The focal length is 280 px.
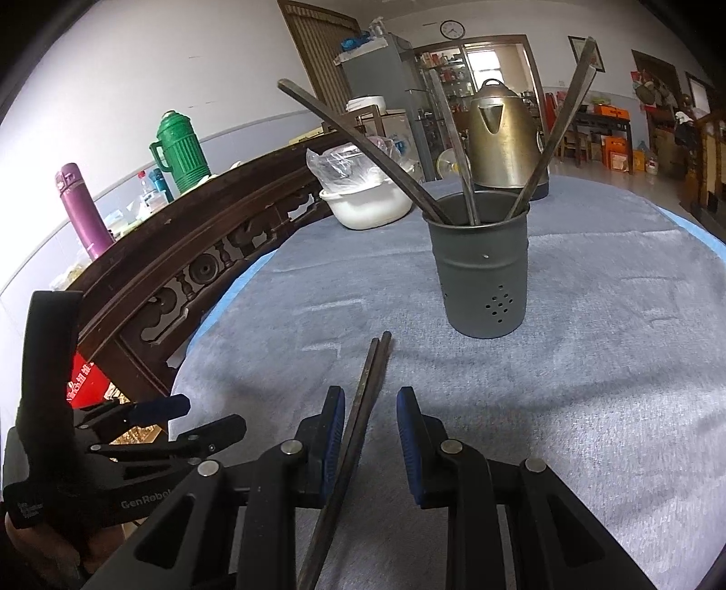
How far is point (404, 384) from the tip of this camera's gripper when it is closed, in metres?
0.086

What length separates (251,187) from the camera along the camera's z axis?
0.509 metres

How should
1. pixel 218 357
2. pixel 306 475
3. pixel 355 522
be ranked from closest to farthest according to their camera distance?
pixel 306 475 → pixel 355 522 → pixel 218 357

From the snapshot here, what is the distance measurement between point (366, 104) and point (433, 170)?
1.060 meters

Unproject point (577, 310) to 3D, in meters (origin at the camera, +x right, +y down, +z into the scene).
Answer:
(0.192, -0.009, 0.202)

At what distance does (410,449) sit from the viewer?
8.2 cm

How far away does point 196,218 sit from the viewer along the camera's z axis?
41.9cm

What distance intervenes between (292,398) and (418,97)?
3110mm

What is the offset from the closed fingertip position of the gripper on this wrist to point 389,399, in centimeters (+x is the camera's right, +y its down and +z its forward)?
(1.6, 2.3, 7.4)

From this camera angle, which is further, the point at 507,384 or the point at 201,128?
the point at 201,128

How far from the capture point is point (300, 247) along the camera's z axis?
1.705 ft

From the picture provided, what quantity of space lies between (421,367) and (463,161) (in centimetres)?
17.1

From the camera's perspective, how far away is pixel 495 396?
175 mm

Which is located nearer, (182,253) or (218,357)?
(218,357)

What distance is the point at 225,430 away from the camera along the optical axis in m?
0.151

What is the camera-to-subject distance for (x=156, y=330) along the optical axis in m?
0.384

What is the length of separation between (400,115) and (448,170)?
66.8 centimetres

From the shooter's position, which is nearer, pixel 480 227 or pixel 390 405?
pixel 480 227

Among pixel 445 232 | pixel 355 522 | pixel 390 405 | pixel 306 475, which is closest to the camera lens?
pixel 306 475

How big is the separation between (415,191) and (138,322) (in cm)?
46.3

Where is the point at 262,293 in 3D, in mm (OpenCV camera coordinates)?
(-164, -41, 414)

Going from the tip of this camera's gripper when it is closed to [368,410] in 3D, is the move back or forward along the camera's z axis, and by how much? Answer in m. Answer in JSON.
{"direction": "forward", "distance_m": 0.068}

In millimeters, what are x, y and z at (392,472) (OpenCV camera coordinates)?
(16, 96, 158)

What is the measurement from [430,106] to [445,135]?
54.4 centimetres

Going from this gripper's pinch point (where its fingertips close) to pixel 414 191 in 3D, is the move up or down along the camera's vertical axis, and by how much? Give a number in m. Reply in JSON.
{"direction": "up", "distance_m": 0.120}

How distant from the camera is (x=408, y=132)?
2.094 meters

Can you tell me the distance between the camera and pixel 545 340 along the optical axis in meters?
0.194
